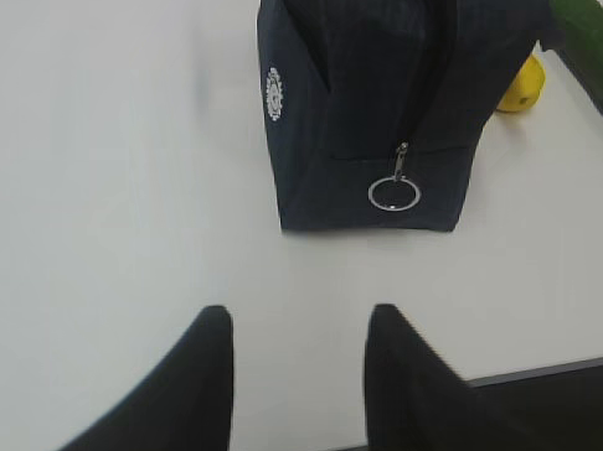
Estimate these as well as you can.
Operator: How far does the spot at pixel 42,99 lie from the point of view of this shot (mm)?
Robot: 468
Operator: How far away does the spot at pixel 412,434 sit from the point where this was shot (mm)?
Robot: 83
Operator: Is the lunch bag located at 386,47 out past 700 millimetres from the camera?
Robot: nope
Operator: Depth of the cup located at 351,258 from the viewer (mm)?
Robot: not visible
